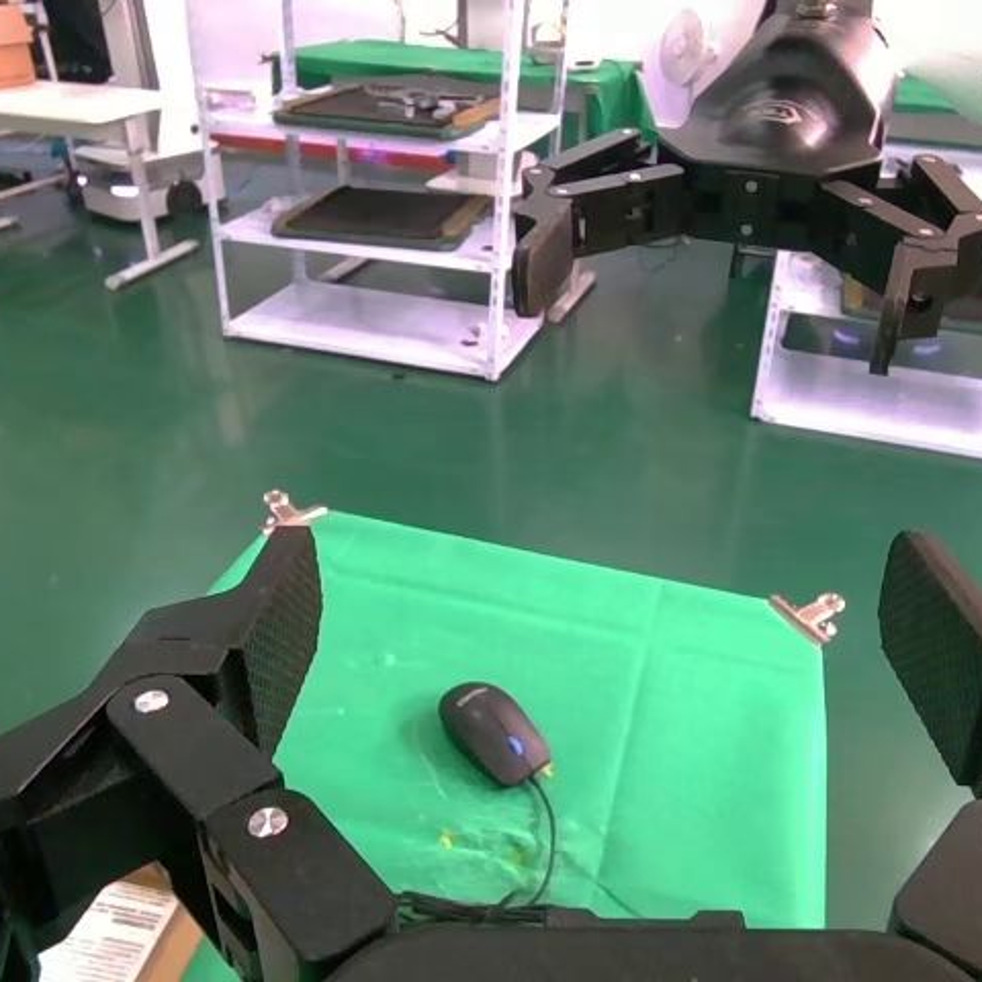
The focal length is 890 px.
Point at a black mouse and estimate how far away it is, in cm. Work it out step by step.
Position in the image: (487, 725)
Edges: (456, 685), (529, 779)
Apparent size = √((529 − 456)² + (779 − 685)²) = 119 px
Physical size ≈ 9.8 cm
Distance = focal length × physical size / apparent size = 890 × 9.8 / 119 = 73.3 cm
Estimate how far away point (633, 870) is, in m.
0.64
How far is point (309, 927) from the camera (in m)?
0.08
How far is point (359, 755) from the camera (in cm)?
71.4
